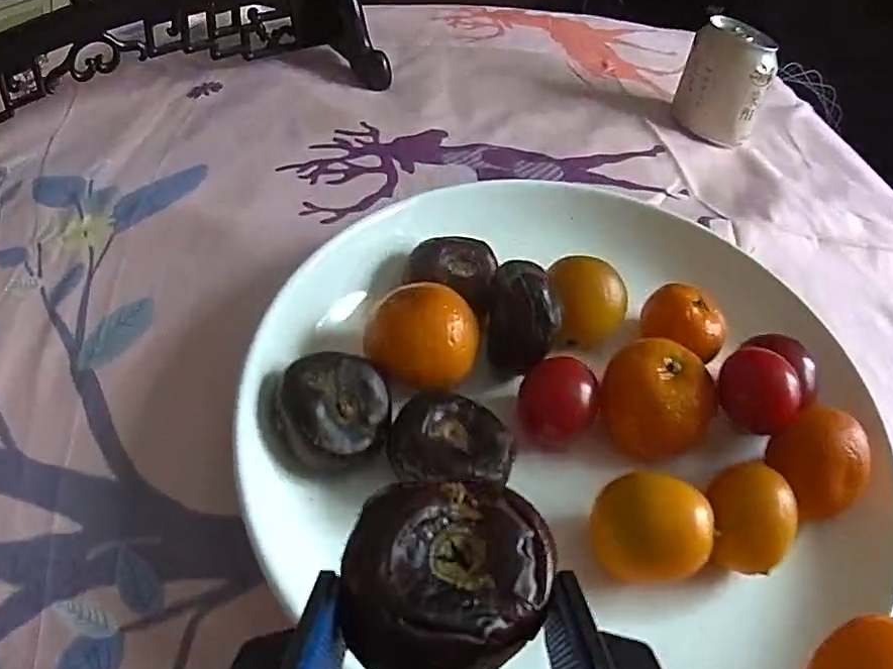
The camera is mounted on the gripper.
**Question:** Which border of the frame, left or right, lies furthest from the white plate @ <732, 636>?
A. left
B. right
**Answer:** A

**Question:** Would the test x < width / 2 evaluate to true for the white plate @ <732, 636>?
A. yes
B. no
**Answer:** B

